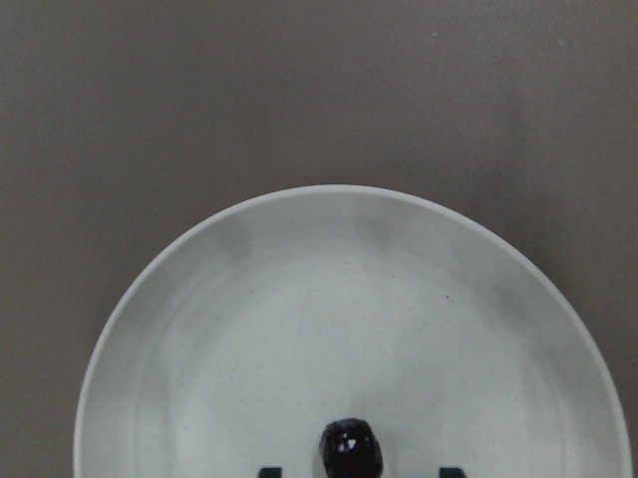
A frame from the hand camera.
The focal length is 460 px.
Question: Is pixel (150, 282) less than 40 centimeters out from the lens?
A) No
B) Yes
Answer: B

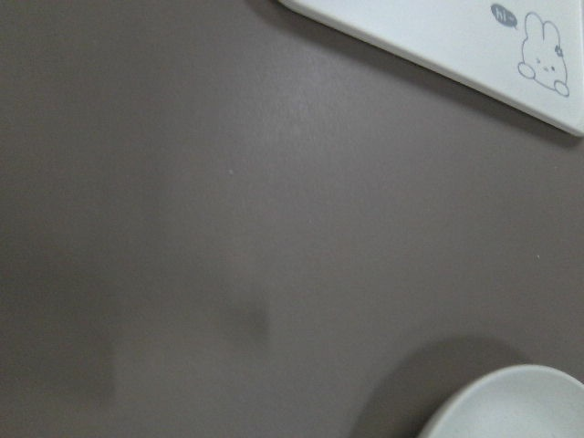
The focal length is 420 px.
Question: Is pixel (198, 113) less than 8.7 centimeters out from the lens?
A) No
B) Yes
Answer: A

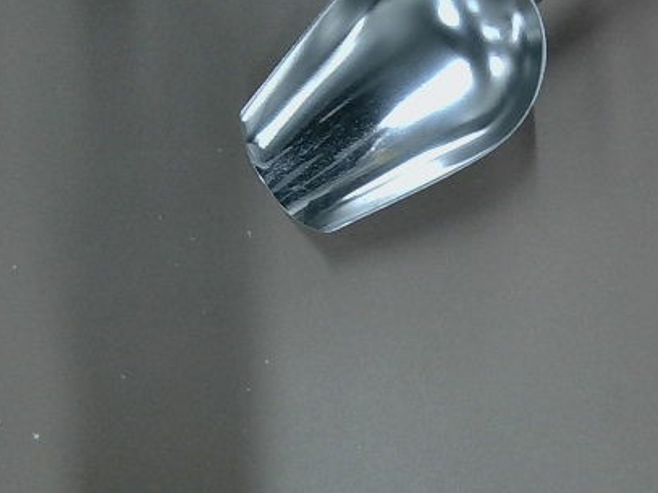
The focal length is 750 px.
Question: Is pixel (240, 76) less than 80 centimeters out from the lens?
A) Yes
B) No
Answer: A

